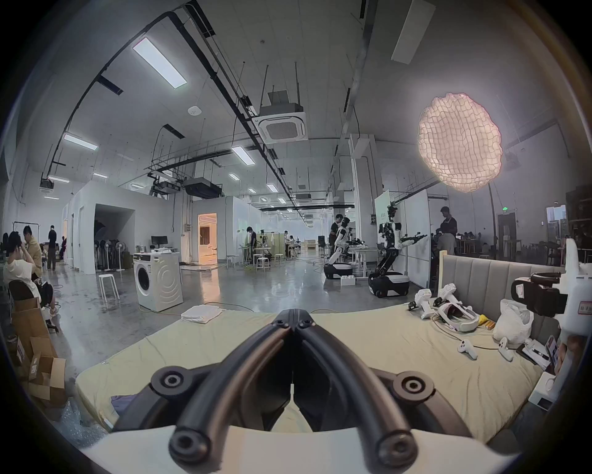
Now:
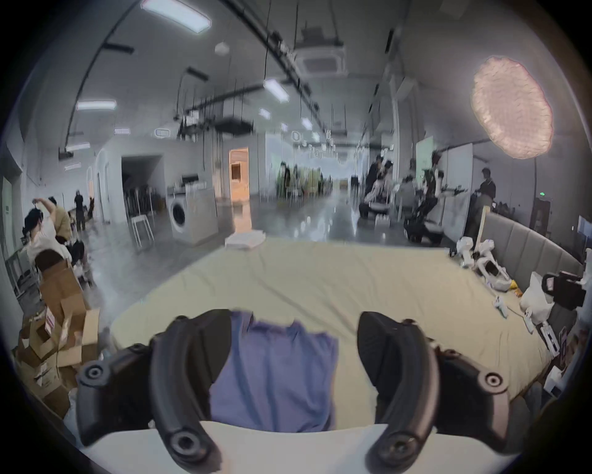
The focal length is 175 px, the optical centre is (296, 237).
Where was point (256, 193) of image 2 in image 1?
[224, 258]
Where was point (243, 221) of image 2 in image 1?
[211, 287]
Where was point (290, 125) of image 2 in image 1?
[257, 189]
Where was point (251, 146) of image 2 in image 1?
[219, 211]
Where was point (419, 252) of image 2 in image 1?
[377, 312]
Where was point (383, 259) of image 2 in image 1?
[335, 328]
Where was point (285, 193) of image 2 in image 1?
[252, 258]
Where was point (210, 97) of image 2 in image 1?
[183, 157]
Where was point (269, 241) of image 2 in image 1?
[224, 315]
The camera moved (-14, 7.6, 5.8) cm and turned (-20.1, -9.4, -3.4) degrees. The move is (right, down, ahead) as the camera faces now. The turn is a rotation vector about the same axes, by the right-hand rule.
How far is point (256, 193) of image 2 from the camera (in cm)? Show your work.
Match in image 1: (224, 258)
Lens distortion: small
Corrected for the turn = (224, 258) rotated by (20.1, 9.4, 3.4) degrees = (255, 193)
Disparity in x = 255 - 256 = -1 px, too small to triangulate
Depth ~ 715.2 cm
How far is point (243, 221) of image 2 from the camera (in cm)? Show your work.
Match in image 1: (211, 287)
Lens distortion: too large to triangulate
Depth ~ 390.8 cm
